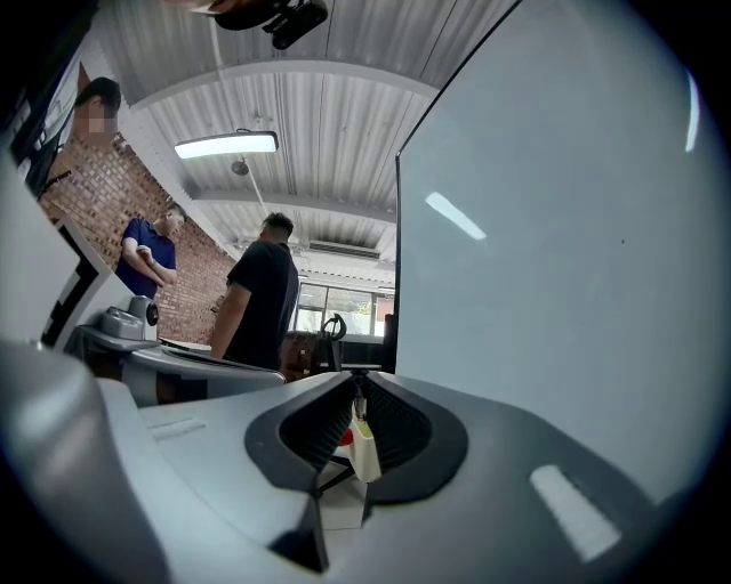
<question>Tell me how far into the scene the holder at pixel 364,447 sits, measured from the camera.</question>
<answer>182 millimeters</answer>
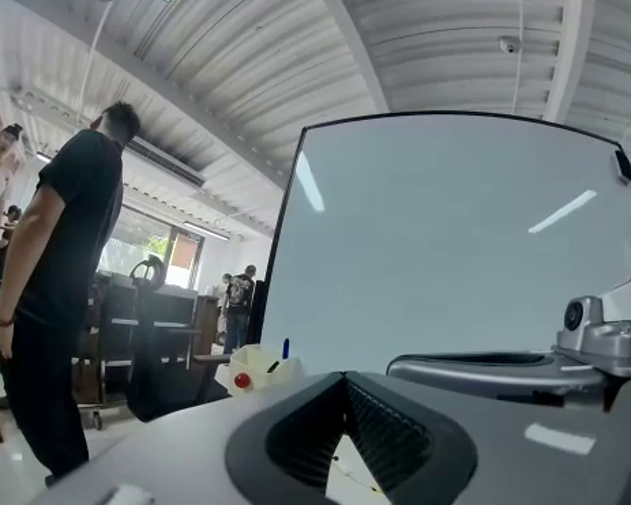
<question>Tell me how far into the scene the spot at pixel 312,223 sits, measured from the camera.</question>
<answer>543 millimeters</answer>
